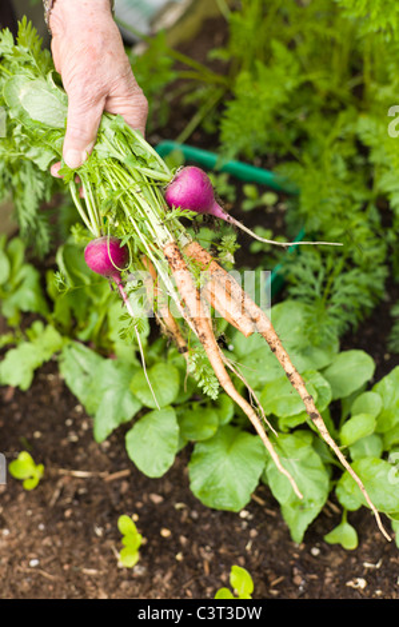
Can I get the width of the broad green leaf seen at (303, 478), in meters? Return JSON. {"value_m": 0.056}
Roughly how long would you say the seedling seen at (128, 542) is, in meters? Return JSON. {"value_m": 0.052}
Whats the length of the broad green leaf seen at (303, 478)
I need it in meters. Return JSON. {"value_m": 0.099}
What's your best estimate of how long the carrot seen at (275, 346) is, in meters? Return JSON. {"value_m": 0.301}
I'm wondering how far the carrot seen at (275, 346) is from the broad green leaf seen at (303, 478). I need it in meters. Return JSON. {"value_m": 0.136}
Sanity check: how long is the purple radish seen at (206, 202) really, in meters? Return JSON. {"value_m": 0.149}
